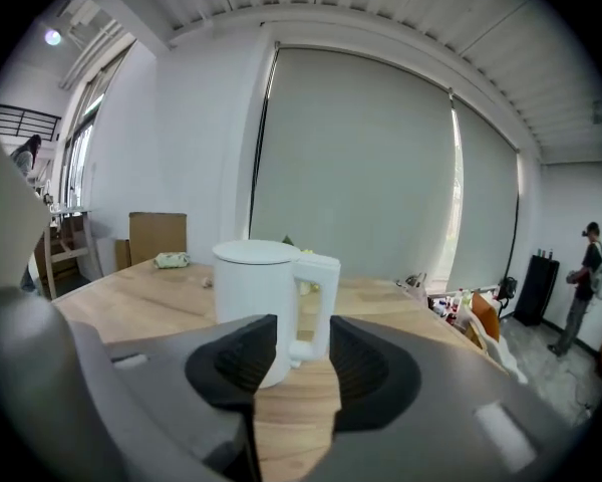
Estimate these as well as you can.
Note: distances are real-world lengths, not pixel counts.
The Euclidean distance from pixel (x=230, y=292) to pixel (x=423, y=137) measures 170.8 centimetres.
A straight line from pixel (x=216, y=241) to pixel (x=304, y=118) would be 105.8 centimetres long.
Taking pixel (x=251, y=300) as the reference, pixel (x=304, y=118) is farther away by 75.3 centimetres.
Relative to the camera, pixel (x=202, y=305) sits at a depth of 41.1 centimetres.
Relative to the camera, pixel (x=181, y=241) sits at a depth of 85.8 centimetres.
